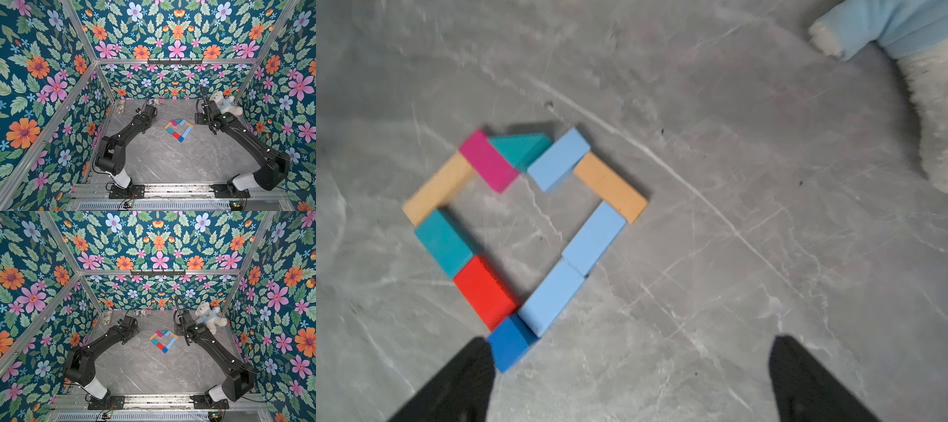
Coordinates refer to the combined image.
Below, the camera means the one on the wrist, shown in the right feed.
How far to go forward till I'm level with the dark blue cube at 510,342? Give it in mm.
129 millimeters

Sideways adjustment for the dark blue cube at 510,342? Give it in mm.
left: 92 millimeters

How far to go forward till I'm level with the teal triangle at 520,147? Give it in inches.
9.2 inches

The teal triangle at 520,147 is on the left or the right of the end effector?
left

